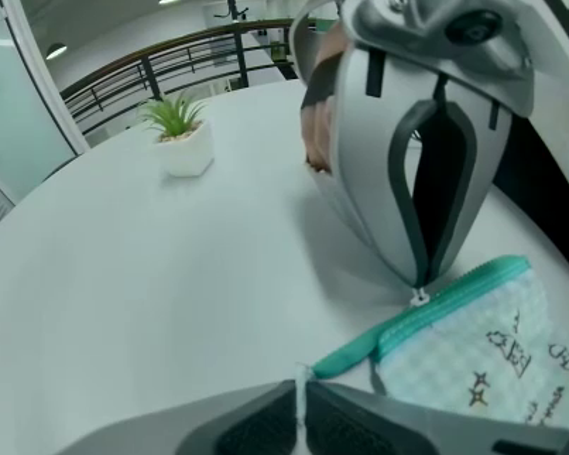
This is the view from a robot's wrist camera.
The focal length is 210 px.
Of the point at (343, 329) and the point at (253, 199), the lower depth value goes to the point at (343, 329).
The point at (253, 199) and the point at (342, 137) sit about 12.9 centimeters from each other.
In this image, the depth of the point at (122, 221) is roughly 19.6 centimeters.
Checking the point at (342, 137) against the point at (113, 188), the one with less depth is the point at (342, 137).
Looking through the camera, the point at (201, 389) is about 9.0 centimeters away.
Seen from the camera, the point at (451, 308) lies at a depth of 8.7 centimeters.
